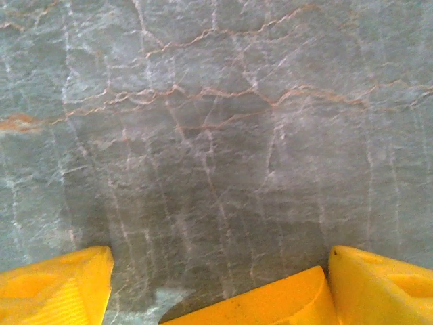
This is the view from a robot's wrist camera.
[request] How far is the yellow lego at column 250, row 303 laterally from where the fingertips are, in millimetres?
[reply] 10 millimetres right, more or less.
